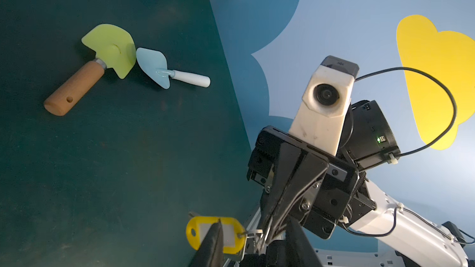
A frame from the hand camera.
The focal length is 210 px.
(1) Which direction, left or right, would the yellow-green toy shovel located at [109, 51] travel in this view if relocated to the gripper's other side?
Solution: right
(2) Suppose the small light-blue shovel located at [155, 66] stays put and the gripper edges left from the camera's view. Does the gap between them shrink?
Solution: yes
